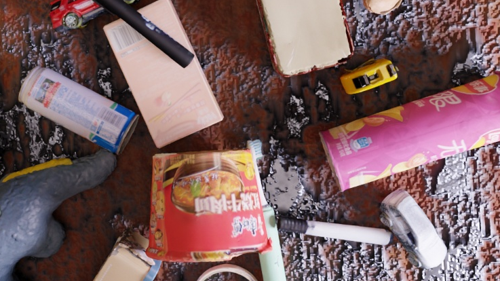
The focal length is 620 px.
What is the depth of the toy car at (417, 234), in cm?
68.4
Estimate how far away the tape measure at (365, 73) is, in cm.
68.0
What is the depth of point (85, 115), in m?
0.701
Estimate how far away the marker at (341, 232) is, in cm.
70.3
